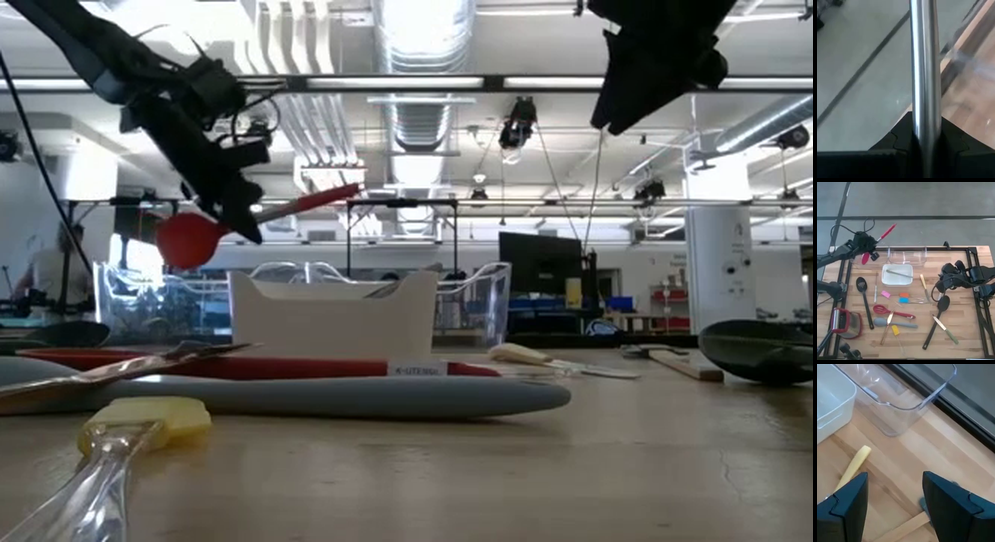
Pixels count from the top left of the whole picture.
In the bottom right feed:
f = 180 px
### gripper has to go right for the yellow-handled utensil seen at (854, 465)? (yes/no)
No

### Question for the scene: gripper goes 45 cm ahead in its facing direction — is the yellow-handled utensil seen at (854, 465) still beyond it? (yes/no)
No

